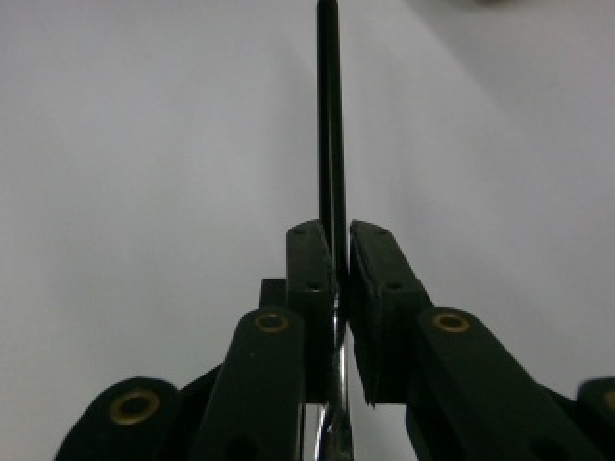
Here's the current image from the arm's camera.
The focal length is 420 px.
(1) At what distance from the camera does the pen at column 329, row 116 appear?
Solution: 10.2 centimetres
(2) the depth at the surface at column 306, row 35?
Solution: 18.4 centimetres
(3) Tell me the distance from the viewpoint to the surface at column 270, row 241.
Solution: 15.7 centimetres
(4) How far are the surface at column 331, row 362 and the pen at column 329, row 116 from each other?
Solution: 5.7 centimetres
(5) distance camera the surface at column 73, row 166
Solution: 16.9 centimetres
